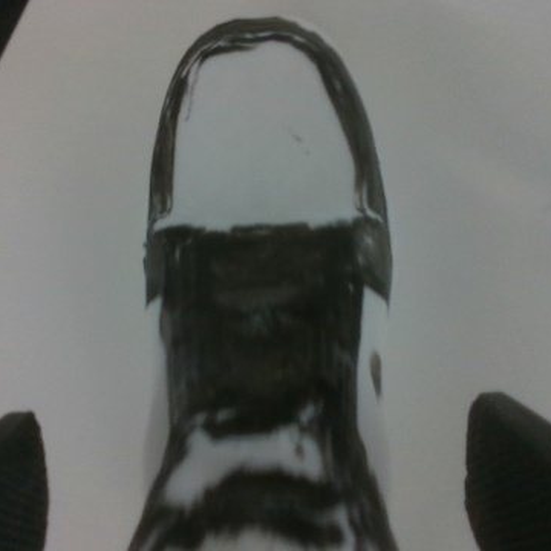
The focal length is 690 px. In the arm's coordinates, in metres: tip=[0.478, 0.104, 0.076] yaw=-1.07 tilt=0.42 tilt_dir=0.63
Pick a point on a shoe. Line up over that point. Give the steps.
Shoe: at (264, 306)
Where the gripper would land: (269, 445)
Offset right in the picture ≈ 0.000 m
Offset up in the picture ≈ 0.024 m
Picture right, in the arm's axes = (cos(yaw), sin(yaw)) = (cos(-1.07), sin(-1.07)) = (0.480, -0.877)
Picture up, in the arm's axes = (-sin(yaw), cos(yaw)) = (0.877, 0.480)
Move = offset right * picture right + offset up * picture up = 0.000 * (0.480, -0.877) + 0.024 * (0.877, 0.480) = (0.021, 0.012) m
Goal = tip + move = (0.478, 0.104) + (0.021, 0.012) = (0.499, 0.116) m
Distance to move = sqrt(0.021^2 + 0.012^2) = 0.024 m
Lined up already (within 0.02 m)? 0.024 >= 0.02, so no
